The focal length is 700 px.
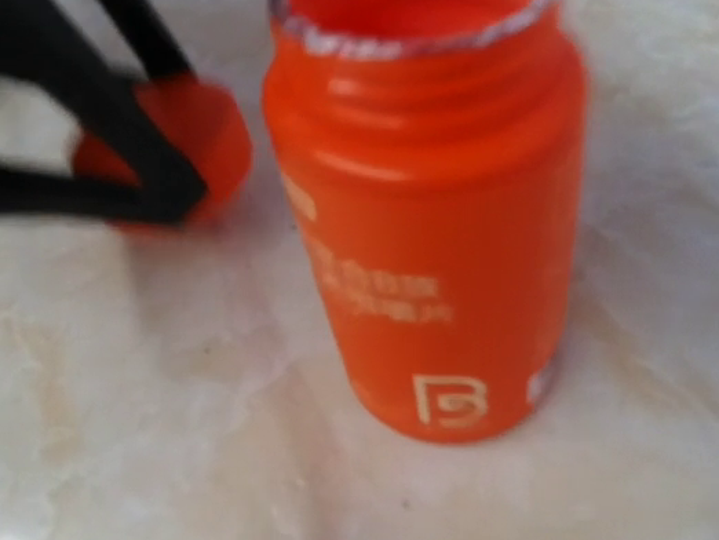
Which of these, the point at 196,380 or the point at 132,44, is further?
the point at 132,44

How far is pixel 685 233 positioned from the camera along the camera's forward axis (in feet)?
0.611

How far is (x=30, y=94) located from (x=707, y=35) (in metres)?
0.274

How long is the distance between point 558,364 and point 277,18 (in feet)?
0.365

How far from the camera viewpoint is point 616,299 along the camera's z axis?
6.95 inches

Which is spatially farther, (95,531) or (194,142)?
(194,142)

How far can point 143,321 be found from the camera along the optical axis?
19.4 centimetres

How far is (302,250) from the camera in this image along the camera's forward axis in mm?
202

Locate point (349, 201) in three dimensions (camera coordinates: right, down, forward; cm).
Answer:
(-0.1, -1.0, 9.9)

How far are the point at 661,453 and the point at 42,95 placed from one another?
268mm

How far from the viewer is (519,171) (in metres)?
0.093

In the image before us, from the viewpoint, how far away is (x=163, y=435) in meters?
0.170

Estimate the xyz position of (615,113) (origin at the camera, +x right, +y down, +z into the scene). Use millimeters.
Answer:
(84, -51, 220)

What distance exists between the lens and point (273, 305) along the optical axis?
0.627 ft

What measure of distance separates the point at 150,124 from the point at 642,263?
0.429 ft

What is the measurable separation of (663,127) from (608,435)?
11.0 cm

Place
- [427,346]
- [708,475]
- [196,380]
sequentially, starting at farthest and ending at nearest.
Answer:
[196,380] > [708,475] > [427,346]

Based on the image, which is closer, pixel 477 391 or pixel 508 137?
pixel 508 137

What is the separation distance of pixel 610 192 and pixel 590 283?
1.36 inches

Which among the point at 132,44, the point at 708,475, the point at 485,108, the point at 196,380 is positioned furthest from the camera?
the point at 132,44

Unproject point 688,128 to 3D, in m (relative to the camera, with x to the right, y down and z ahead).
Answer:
(0.105, -0.045, 0.211)

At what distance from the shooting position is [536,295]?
0.395 feet

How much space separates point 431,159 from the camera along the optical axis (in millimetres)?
91
